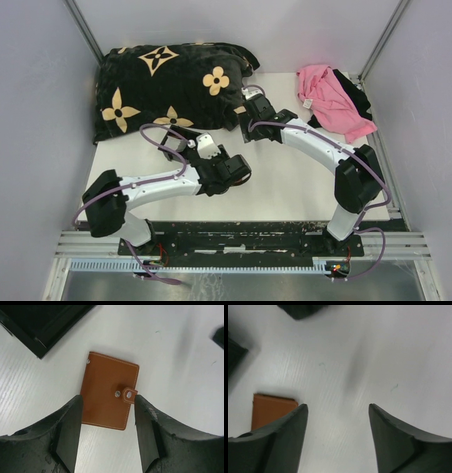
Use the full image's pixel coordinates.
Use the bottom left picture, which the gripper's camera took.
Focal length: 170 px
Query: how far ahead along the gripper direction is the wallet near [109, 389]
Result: 6.8 cm
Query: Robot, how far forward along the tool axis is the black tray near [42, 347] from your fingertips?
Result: 7.6 cm
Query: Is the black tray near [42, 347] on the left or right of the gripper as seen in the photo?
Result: Left
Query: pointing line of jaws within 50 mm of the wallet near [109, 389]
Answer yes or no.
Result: No
